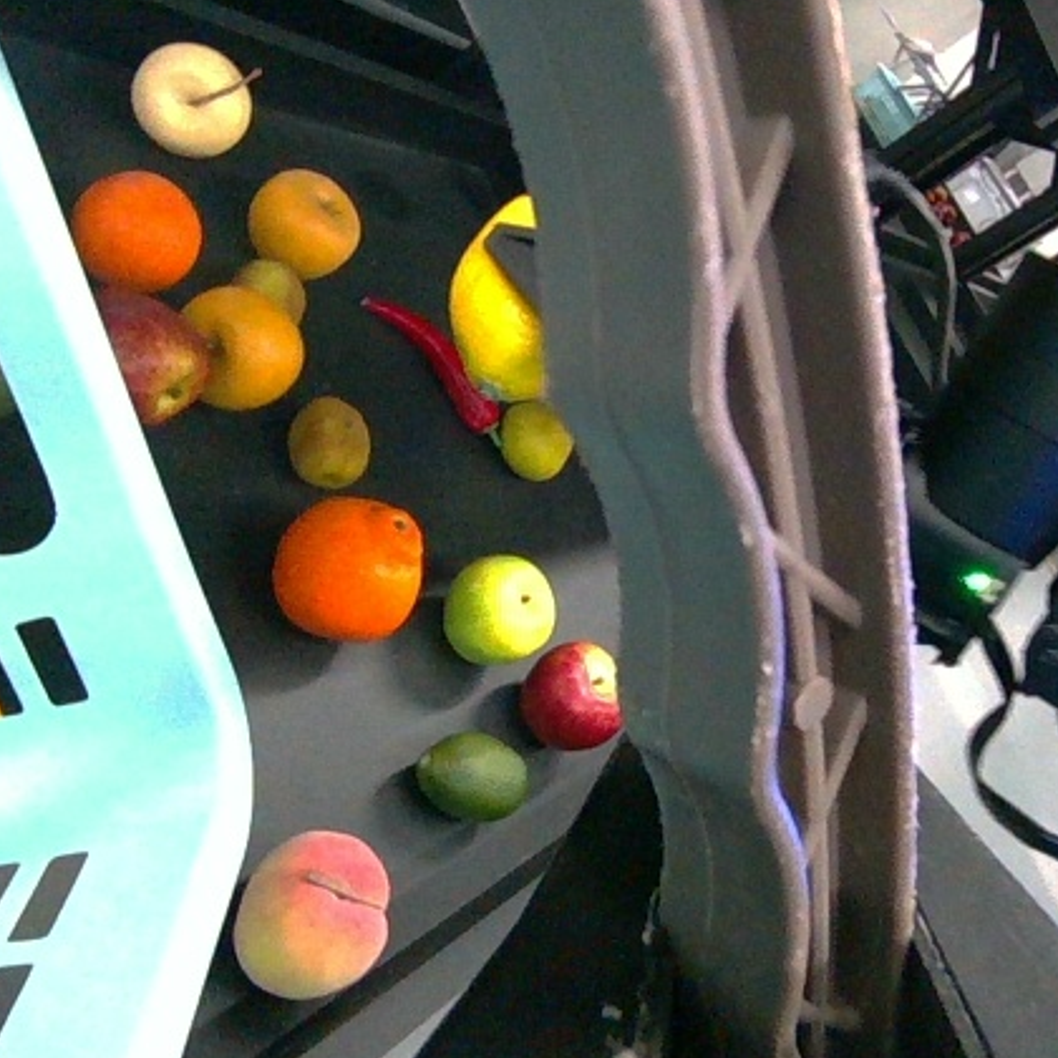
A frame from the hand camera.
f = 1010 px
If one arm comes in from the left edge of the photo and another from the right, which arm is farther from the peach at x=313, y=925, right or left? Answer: right
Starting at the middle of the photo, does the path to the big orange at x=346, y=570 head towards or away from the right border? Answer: away from
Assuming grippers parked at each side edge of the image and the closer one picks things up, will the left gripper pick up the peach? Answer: yes
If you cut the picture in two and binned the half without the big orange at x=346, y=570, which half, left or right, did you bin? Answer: right
